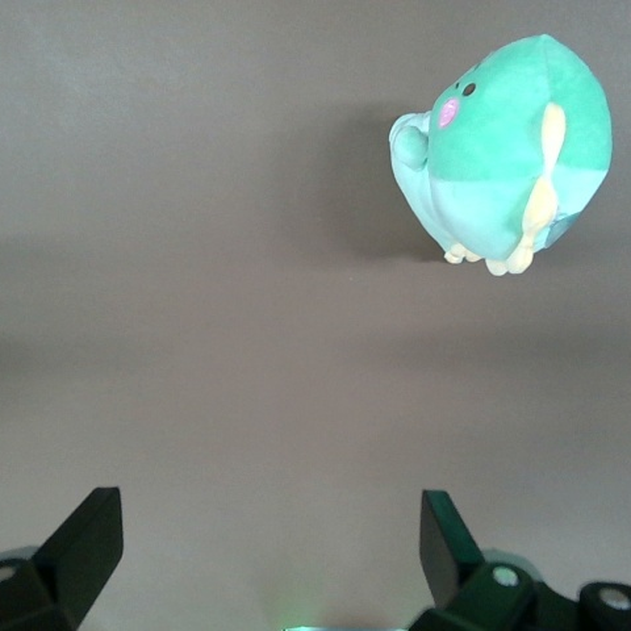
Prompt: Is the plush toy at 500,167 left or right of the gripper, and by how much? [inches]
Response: It comes to 5 inches right.

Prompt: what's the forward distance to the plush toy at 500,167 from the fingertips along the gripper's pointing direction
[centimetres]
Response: About 13 centimetres.

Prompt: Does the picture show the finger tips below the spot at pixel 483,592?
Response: No.

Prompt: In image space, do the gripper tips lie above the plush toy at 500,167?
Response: No.

